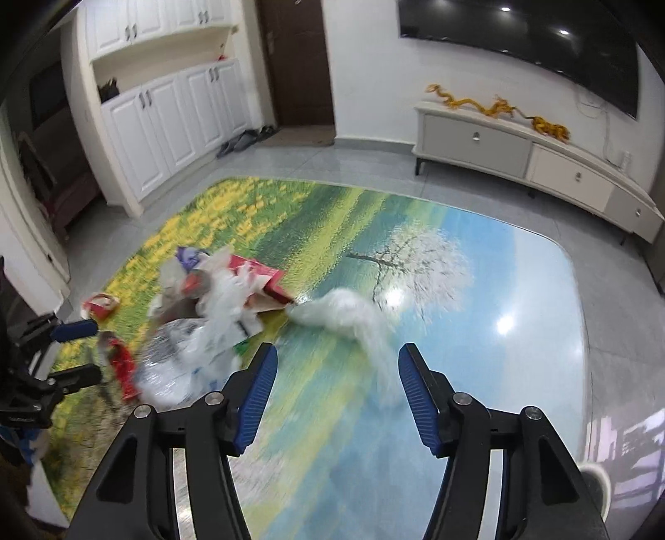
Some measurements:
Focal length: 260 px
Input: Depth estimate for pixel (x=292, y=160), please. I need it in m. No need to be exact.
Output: 1.6 meters.
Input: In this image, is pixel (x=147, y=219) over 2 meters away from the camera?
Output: No.
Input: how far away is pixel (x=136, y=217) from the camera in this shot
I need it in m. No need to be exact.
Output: 1.5 meters.
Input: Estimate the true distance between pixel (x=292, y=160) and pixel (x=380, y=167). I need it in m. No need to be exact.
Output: 0.6 meters.
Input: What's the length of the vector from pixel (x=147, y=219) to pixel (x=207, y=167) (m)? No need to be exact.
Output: 0.7 meters.
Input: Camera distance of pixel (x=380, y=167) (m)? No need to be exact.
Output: 1.4 meters.
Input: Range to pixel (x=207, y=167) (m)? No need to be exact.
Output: 1.8 meters.
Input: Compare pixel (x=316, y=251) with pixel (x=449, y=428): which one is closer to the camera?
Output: Pixel (x=449, y=428).
